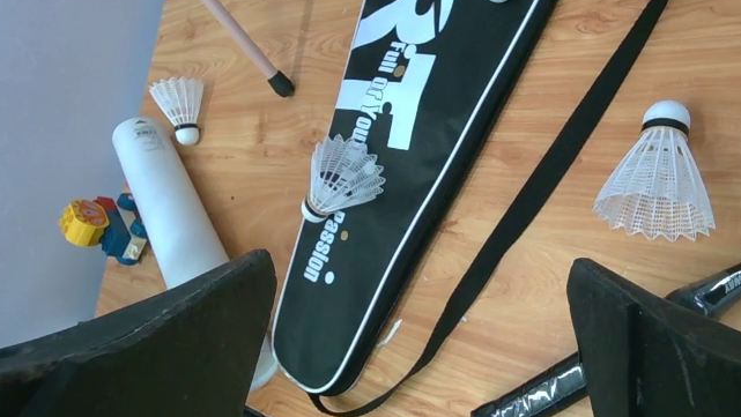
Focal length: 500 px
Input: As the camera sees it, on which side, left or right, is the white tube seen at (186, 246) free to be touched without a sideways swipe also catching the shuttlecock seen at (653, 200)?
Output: left
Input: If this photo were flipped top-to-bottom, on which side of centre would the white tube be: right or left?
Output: left
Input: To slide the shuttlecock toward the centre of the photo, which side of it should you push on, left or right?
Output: right
